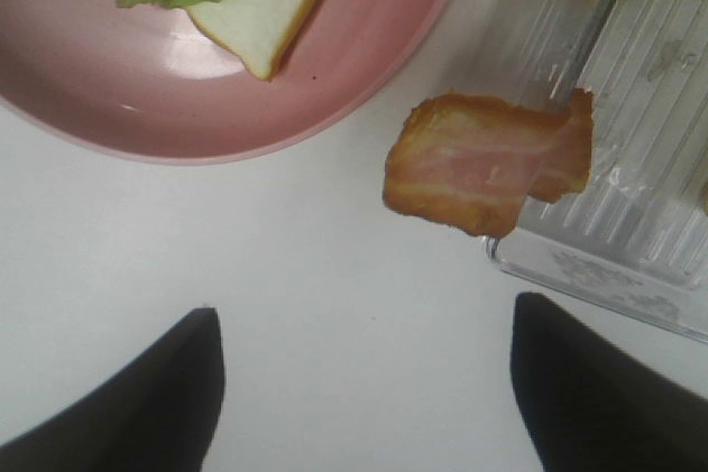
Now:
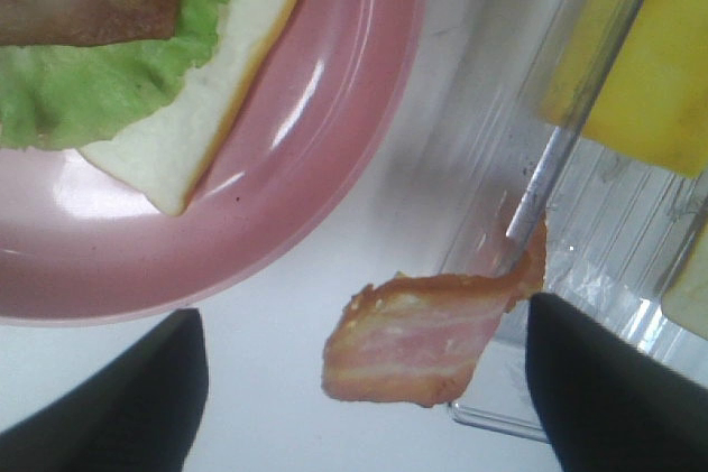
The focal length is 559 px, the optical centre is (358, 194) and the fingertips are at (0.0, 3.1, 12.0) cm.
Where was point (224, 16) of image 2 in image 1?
out of view
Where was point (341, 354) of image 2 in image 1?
[400, 167]
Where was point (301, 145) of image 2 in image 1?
[370, 29]
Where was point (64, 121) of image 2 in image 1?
out of view
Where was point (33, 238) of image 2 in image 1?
[146, 98]
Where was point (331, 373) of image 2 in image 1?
[391, 184]
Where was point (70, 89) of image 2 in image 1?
out of view
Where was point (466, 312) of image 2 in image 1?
[510, 140]
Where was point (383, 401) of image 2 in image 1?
[434, 221]
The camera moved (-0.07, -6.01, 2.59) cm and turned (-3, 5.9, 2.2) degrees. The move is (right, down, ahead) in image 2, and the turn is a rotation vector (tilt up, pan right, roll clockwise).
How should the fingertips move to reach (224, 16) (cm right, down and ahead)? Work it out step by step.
Match in image 1: out of view, so can't triangulate
Depth by eye ≈ 16.1 cm
Right of the camera = (x - centre x) · depth / focal length = (224 - 358) · 16.1 / 559 = -3.9 cm
Down from the camera = (y - centre y) · depth / focal length = (16 - 194) · 16.1 / 559 = -5.1 cm
Offset = (right, down, depth) - fingertips = (-3.9, -5.1, 16.1) - (0.0, 3.1, 12.0) = (-3.9, -8.2, 4.1) cm
If I closed now, would that point be between the fingertips? no
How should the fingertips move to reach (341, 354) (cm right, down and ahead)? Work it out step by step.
Match in image 1: (400, 167)
Lens distortion: small
Corrected for the turn = (400, 167) rotated by (3, -5.9, -2.2) degrees = (341, 137)
Parallax in y = 137 - 354 = -217 px
Pixels from centre = 137 - 194 = -57 px
Depth = (focal length · move down - pixels from centre · move ahead) / parallax = (559 · (-6.01) - (-57) · 2.59) / (-217) = (-3359.59 - (-147.63)) / (-217) = -3211.96 / (-217) = 14.8 cm
Right of the camera = (x - centre x) · depth / focal length = (341 - 358) · 14.8 / 559 = -0.5 cm
Down from the camera = (y - centre y) · depth / focal length = (354 - 194) · 14.8 / 559 = 4.2 cm
Offset = (right, down, depth) - fingertips = (-0.5, 4.2, 14.8) - (0.0, 3.1, 12.0) = (-0.5, 1.1, 2.8) cm
If I closed now, would that point be between the fingertips? no
